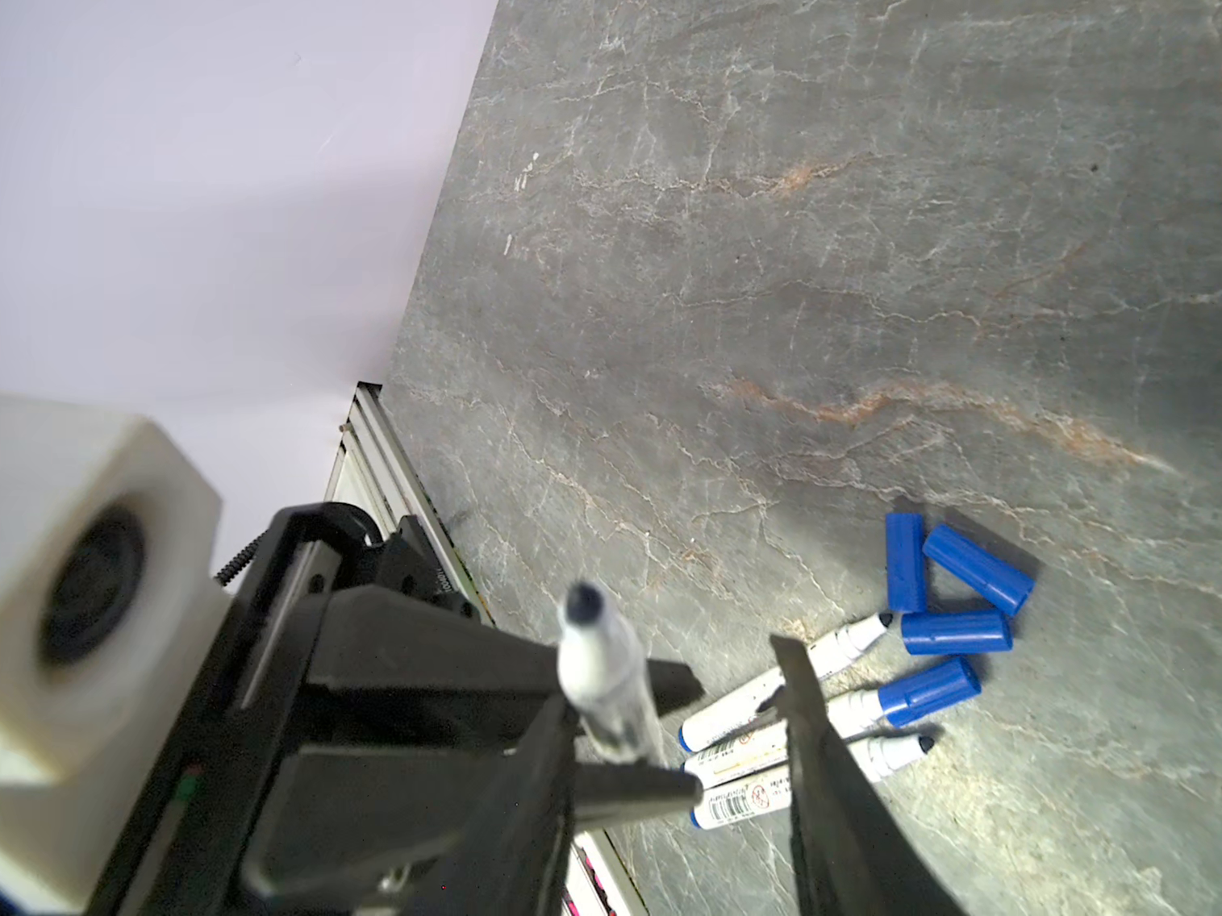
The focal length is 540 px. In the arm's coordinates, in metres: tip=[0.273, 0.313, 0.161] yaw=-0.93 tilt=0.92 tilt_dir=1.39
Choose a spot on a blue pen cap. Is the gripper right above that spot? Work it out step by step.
Blue pen cap: at (906, 524)
Spot straight below the gripper: (935, 608)
Offset right in the picture ≈ -0.006 m
Offset up in the picture ≈ 0.028 m
Picture right, in the arm's axes = (cos(yaw), sin(yaw)) = (cos(-0.93), sin(-0.93)) = (0.598, -0.802)
Picture up, in the arm's axes = (-sin(yaw), cos(yaw)) = (0.802, 0.598)
Move = offset right * picture right + offset up * picture up = -0.006 * (0.598, -0.802) + 0.028 * (0.802, 0.598) = (0.019, 0.022) m
Target = tip + move = (0.273, 0.313) + (0.019, 0.022) = (0.292, 0.335) m
Distance to move = sqrt(0.019^2 + 0.022^2) = 0.029 m
Lined up (within 0.02 m)? 0.029 >= 0.02, so no
